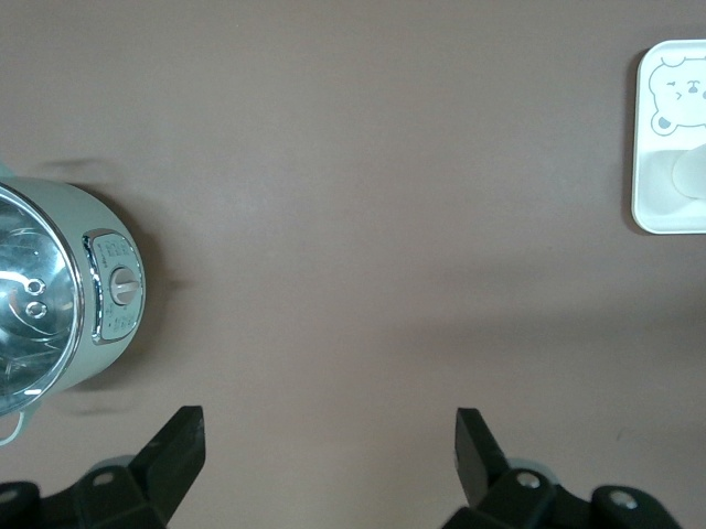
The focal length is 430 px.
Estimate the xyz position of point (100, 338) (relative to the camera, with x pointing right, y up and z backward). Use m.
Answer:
(-0.265, -0.072, -0.440)

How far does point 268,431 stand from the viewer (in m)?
0.551

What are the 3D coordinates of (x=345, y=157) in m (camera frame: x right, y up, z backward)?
(-0.013, 0.136, -0.517)

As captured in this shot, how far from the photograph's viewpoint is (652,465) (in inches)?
21.41

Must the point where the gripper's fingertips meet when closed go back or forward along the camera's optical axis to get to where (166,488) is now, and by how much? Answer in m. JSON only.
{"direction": "back", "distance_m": 0.042}

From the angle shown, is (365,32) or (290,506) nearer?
(365,32)

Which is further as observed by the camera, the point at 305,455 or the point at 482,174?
the point at 305,455

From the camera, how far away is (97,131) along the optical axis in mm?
519

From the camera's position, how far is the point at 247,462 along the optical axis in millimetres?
555

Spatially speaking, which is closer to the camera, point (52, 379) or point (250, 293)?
point (52, 379)

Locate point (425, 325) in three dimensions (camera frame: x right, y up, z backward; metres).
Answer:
(0.086, -0.070, -0.533)

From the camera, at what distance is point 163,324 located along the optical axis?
54.1cm

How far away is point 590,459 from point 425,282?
12.38 inches

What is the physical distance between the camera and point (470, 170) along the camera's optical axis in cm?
51.5

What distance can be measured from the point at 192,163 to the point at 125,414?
0.336 m

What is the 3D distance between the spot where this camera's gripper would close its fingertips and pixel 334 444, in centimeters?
42.0

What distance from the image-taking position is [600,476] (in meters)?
0.547

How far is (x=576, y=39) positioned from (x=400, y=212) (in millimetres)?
288

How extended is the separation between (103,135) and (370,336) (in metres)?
0.412

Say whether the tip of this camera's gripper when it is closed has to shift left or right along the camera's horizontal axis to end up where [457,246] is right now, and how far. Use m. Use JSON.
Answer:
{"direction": "right", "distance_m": 0.134}

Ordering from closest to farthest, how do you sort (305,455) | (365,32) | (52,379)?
1. (52,379)
2. (365,32)
3. (305,455)

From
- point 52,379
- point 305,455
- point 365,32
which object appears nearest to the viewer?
point 52,379

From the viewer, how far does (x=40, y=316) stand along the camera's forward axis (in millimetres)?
493

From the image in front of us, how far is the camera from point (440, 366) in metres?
0.538

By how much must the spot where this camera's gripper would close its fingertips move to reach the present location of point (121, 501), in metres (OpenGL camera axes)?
(-0.044, 0.008, 0.065)

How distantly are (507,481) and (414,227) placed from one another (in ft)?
1.407

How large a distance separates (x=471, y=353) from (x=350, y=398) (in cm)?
16.4
